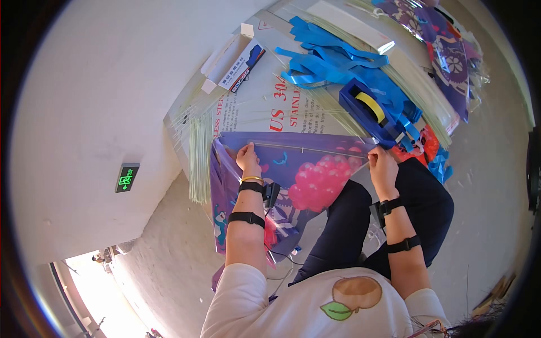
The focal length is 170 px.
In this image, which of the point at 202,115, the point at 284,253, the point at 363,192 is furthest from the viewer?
the point at 202,115

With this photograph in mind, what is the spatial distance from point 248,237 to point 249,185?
146 millimetres

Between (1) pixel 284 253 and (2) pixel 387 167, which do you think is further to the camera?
(1) pixel 284 253

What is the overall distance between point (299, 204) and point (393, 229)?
303mm

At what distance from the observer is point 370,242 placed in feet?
2.891

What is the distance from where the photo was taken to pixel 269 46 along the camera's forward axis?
21.79 inches

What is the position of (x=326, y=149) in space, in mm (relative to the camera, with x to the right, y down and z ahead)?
(152, -63, 504)

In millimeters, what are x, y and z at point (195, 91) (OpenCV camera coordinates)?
(-390, -381, 707)

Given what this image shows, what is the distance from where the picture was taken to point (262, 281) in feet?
0.865

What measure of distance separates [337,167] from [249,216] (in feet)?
0.955

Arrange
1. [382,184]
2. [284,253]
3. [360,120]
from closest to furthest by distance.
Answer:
[382,184]
[360,120]
[284,253]

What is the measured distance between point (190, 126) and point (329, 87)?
602 millimetres

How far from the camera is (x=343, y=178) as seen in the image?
1.608ft

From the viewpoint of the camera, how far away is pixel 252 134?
23.15 inches

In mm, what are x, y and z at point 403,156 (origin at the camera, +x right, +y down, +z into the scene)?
(643, -72, 705)

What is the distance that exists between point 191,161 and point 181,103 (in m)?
0.325

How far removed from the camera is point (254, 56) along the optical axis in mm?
529

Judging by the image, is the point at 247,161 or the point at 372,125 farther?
the point at 247,161

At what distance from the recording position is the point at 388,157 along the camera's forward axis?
1.208ft

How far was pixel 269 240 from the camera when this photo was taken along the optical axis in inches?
22.80

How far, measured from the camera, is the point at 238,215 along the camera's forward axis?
0.380 meters

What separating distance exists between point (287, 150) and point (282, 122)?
9.4 cm

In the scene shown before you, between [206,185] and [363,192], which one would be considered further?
[206,185]
